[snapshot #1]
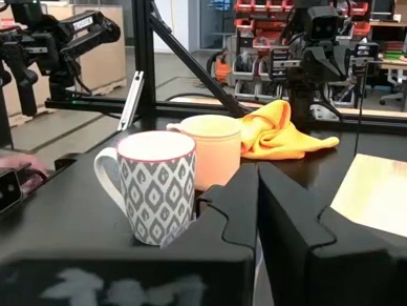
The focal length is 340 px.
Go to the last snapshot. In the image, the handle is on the left.
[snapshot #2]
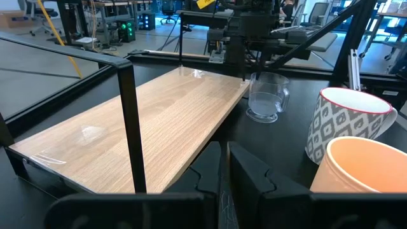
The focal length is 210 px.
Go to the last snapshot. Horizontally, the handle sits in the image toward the right.
